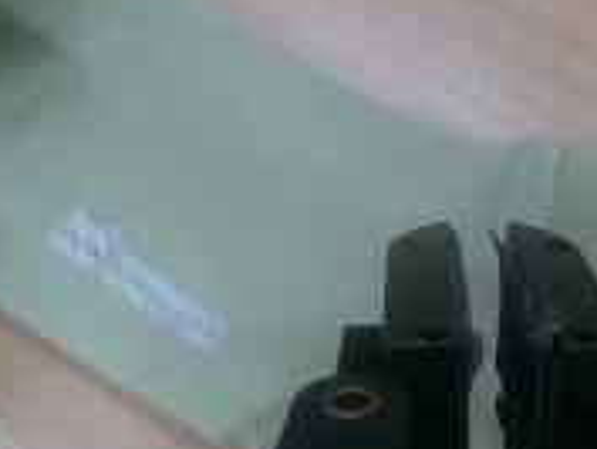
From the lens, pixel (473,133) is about 14.9 centimetres away.
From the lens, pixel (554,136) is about 14.6 centimetres away.
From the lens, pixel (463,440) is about 7.6 centimetres away.
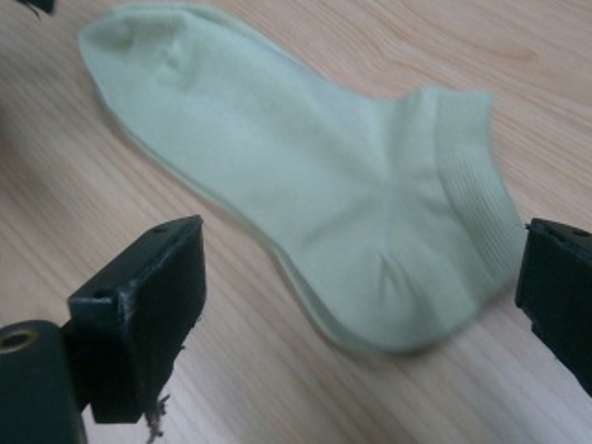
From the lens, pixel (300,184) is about 15.7 centimetres away.
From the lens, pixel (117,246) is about 15.5 centimetres away.
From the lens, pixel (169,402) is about 12.8 centimetres away.
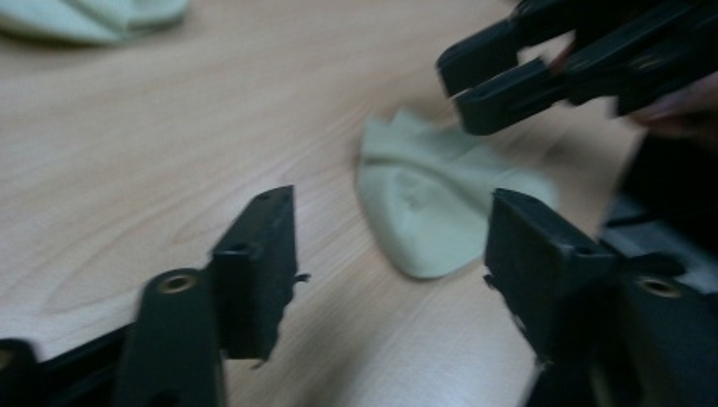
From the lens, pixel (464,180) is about 18.2 centimetres away.
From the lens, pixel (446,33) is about 31.9 centimetres away.
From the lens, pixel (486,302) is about 15.4 centimetres away.
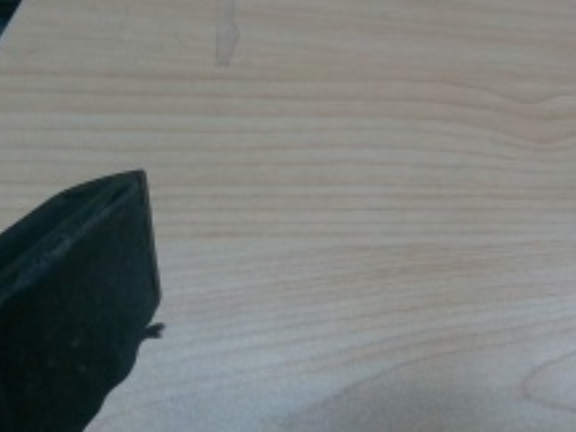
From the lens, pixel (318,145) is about 19.6 centimetres away.
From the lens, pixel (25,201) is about 17.2 centimetres away.
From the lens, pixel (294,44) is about 24.0 centimetres away.
